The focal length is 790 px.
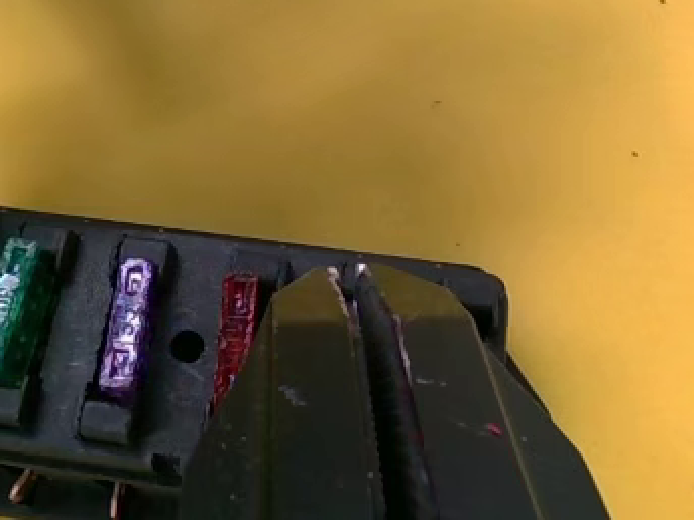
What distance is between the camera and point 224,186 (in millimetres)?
144

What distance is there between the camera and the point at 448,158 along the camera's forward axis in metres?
0.147

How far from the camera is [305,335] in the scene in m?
0.075

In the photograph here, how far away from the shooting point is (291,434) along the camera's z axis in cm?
6.4

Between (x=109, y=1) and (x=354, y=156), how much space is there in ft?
0.198

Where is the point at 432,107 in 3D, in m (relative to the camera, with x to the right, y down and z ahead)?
(0.016, -0.029, 0.151)

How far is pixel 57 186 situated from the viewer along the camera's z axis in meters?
0.142

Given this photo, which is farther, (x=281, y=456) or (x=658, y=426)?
(x=658, y=426)

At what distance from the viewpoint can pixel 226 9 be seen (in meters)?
0.157

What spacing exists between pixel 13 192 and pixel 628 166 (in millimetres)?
112

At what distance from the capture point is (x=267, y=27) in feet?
0.510

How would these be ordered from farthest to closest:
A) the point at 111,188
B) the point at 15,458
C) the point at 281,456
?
the point at 111,188 → the point at 15,458 → the point at 281,456

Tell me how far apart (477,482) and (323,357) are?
0.017m

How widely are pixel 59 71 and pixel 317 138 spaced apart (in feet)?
0.173

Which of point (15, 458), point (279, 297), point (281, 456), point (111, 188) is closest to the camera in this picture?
point (281, 456)

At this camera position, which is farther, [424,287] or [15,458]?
[15,458]

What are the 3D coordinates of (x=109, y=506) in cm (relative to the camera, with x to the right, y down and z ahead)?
(-3.6, 3.7, 12.0)

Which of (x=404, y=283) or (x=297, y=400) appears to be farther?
(x=404, y=283)

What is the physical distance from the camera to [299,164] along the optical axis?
146mm

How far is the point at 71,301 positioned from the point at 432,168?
0.221ft

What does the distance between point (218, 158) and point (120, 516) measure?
0.064m

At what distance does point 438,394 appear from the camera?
0.070 metres

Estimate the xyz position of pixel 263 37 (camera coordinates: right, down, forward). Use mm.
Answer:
(-17, -44, 155)
